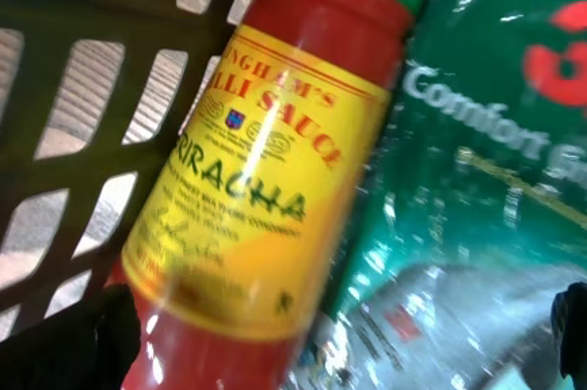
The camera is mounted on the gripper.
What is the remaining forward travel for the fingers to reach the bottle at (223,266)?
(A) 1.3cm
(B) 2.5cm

A

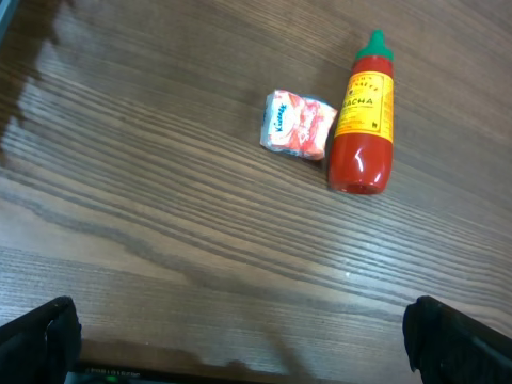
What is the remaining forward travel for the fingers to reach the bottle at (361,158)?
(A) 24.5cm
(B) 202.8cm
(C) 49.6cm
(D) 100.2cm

A

